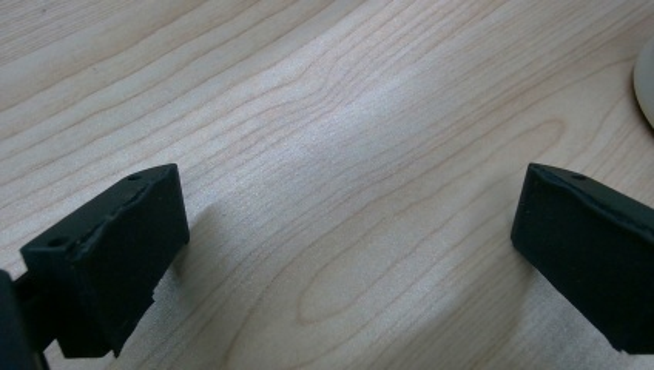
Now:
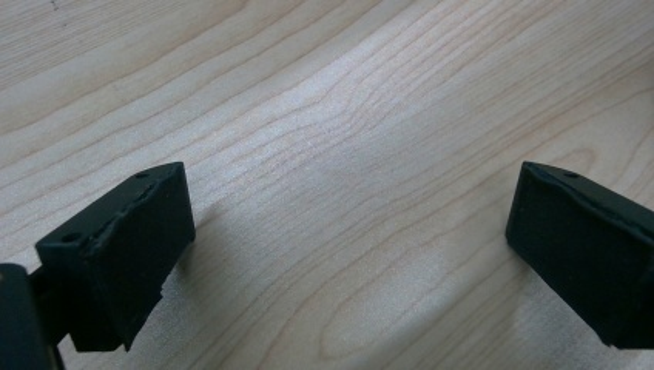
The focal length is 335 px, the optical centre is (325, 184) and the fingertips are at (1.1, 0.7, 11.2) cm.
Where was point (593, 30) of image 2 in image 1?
[564, 6]
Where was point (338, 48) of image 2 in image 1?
[315, 28]
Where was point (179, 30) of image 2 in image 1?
[159, 13]
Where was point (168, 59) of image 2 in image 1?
[148, 42]
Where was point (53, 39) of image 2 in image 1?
[32, 24]
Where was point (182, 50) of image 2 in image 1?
[162, 33]
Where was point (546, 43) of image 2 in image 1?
[519, 20]
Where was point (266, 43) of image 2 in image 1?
[244, 25]
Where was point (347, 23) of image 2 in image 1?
[324, 4]
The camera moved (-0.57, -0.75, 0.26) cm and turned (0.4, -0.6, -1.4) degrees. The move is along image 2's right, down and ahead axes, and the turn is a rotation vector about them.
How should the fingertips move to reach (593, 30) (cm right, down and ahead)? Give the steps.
Match in image 1: (564, 6)
Lens distortion: small
With the camera's turn undone = (564, 6) rotated by (-0.4, 0.6, 1.4) degrees = (573, 14)
Disparity in x = 573 - 593 = -20 px
Pixels from centre = 573 - 325 = 248 px
Depth = (focal length * move right - pixels from centre * move ahead) / disparity = (335 * (-0.57) - 248 * 0.26) / (-20) = (-190.95 - 64.48) / (-20) = -255.43 / (-20) = 12.8 cm
Right of the camera = (x - centre x) * depth / focal length = (593 - 325) * 12.8 / 335 = 10.2 cm
Down from the camera = (y - centre y) * depth / focal length = (30 - 184) * 12.8 / 335 = -5.9 cm
Offset = (right, down, depth) - fingertips = (10.2, -5.9, 12.8) - (1.1, 0.7, 11.2) = (9.1, -6.6, 1.6) cm
Between the fingers? no
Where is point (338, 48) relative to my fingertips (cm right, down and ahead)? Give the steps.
Match in image 1: (315, 28)
Lens distortion: small
With the camera's turn undone = (315, 28) rotated by (-0.4, 0.6, 1.4) degrees = (322, 31)
Disparity in y = 31 - 48 = -17 px
Pixels from centre = 31 - 184 = -153 px
Depth = (focal length * move down - pixels from centre * move ahead) / disparity = (335 * (-0.75) - (-153) * 0.26) / (-17) = (-251.25 - (-39.78)) / (-17) = -211.47 / (-17) = 12.4 cm
Right of the camera = (x - centre x) * depth / focal length = (338 - 325) * 12.4 / 335 = 0.5 cm
Down from the camera = (y - centre y) * depth / focal length = (48 - 184) * 12.4 / 335 = -5.0 cm
Offset = (right, down, depth) - fingertips = (0.5, -5.0, 12.4) - (1.1, 0.7, 11.2) = (-0.6, -5.7, 1.2) cm
Between the fingers? no
